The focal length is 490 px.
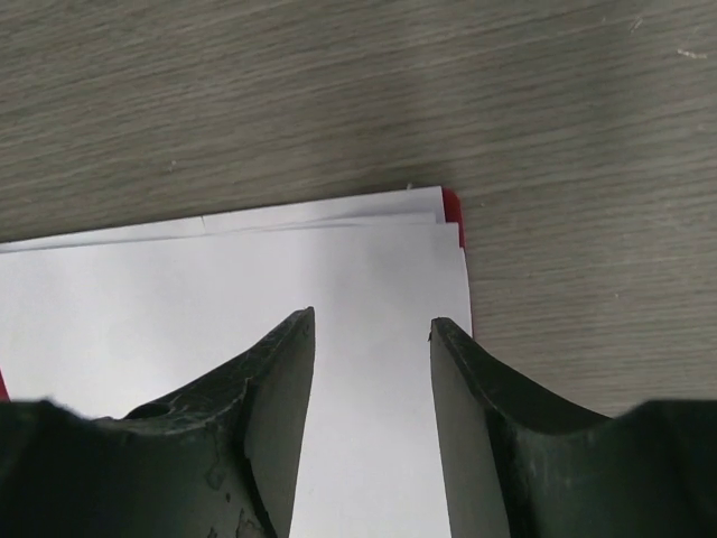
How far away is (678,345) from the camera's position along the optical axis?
0.536 feet

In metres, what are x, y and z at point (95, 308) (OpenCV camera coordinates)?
(-0.115, 0.018, 0.217)

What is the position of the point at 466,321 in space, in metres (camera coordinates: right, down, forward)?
(0.041, 0.019, 0.179)

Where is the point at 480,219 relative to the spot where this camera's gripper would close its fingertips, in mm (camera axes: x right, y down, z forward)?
(40, -35, 20)

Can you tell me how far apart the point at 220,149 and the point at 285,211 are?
34 millimetres

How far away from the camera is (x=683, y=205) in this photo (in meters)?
0.153

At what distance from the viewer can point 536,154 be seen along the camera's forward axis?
0.527 feet

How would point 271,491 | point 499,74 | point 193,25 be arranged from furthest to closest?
point 193,25
point 499,74
point 271,491

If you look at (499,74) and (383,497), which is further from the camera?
(383,497)

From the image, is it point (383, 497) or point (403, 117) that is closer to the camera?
point (403, 117)

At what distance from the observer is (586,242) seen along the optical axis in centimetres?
16.3

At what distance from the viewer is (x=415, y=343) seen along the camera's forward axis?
18.6cm

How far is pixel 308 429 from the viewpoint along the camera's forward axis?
20.5 centimetres

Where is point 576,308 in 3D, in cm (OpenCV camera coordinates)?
(7.8, 1.4, 16.9)

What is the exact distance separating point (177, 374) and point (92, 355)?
4.3cm

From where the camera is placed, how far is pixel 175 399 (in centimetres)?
8.3

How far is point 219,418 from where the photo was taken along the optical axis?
7.0 cm

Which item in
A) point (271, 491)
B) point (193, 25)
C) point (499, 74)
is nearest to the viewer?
point (271, 491)

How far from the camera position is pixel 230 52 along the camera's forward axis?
178 millimetres

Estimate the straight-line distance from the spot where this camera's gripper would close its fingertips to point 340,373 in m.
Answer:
0.054

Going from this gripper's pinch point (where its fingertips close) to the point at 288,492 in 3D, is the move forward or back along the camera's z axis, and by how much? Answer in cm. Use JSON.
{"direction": "back", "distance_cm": 4.0}

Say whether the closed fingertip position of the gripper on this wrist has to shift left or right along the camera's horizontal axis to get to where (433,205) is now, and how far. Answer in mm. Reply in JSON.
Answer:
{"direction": "right", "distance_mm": 23}

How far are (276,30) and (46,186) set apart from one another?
4.72 inches

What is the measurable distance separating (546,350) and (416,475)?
7.5 cm

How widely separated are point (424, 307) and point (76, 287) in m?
0.152

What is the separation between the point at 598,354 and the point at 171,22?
19.7 centimetres

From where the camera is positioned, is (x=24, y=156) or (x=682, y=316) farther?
(x=24, y=156)
